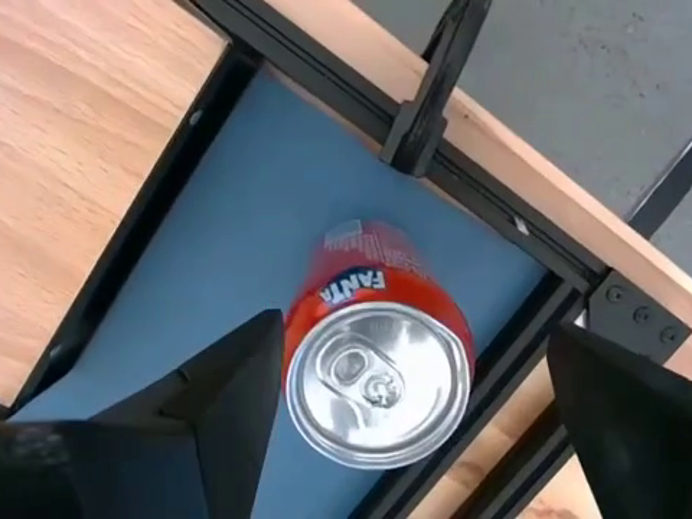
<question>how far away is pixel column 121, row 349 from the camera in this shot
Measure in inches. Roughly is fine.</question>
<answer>Looks like 11 inches.</answer>
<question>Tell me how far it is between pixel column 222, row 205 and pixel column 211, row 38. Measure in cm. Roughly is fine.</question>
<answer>Around 9 centimetres, point to point.</answer>
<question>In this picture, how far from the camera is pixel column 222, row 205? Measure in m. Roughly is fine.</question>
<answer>It's 0.26 metres away.</answer>
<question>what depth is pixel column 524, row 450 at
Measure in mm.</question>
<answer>Roughly 274 millimetres.</answer>
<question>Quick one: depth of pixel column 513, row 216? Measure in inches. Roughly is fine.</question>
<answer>About 10 inches from the camera.</answer>
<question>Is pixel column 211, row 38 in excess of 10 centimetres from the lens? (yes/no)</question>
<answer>Yes.</answer>
